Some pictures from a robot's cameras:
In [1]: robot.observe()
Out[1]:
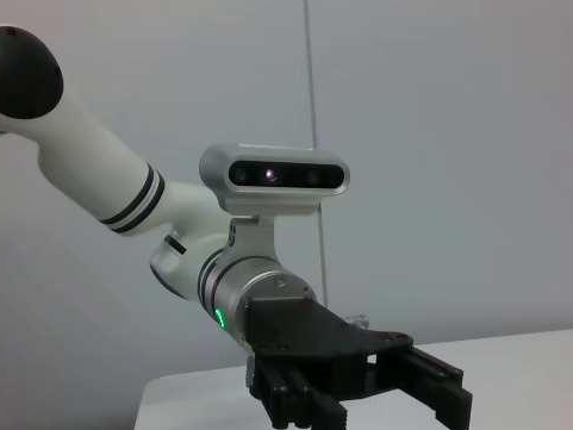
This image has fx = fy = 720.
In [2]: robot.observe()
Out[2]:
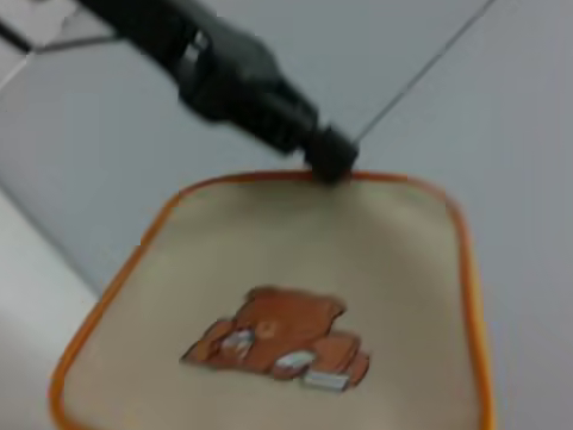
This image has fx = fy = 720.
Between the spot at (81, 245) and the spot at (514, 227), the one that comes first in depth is the spot at (514, 227).
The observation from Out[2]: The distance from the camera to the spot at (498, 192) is 63.0 centimetres.
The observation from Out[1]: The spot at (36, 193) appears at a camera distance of 80.0 centimetres.
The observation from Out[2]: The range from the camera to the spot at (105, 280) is 71.8 centimetres.
